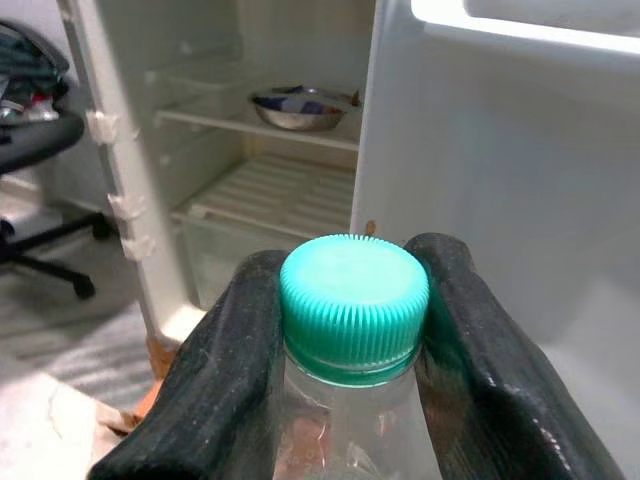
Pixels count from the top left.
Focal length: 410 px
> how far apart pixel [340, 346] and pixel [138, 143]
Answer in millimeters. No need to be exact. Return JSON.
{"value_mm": 629}
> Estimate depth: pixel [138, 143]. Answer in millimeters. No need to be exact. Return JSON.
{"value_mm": 611}
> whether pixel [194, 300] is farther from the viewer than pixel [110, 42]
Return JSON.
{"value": true}
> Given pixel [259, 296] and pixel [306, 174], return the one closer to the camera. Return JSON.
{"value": "pixel [259, 296]"}
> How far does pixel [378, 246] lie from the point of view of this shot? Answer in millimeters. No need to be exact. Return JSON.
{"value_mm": 86}
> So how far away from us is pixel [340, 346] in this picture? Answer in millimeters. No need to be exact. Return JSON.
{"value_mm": 70}
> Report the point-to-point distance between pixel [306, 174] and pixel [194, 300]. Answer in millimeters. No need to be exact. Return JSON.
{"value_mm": 347}
